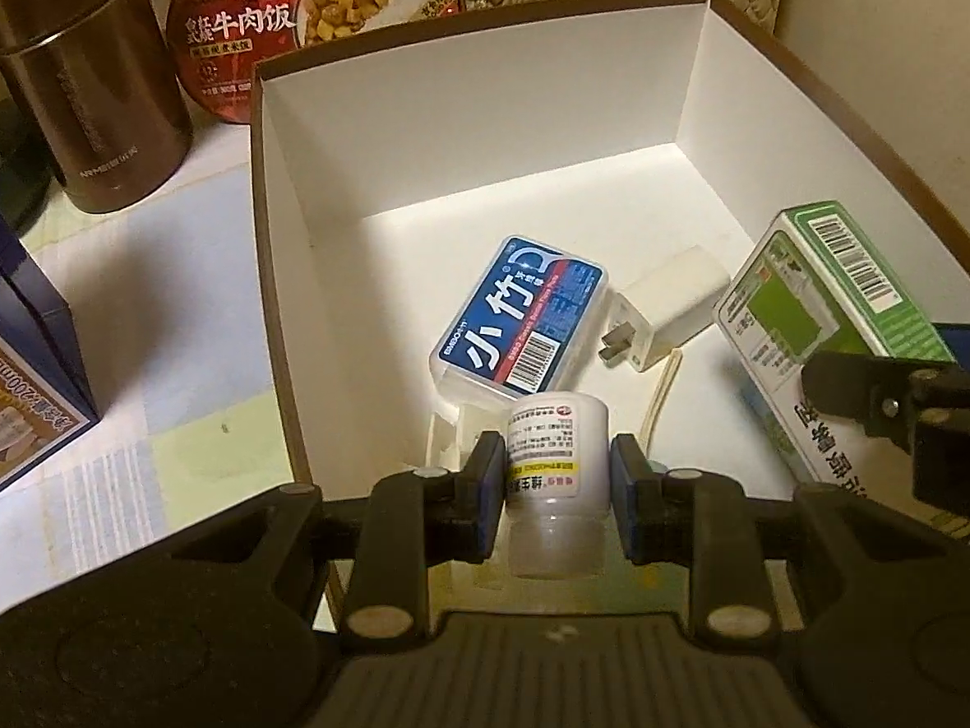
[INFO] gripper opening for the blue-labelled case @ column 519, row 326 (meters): 0.05
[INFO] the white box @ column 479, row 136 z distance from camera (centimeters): 32
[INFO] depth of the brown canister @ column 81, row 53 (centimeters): 25
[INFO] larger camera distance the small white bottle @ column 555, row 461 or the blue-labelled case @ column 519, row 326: blue-labelled case
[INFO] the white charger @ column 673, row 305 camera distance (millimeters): 266
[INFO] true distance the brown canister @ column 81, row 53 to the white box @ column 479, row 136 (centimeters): 25
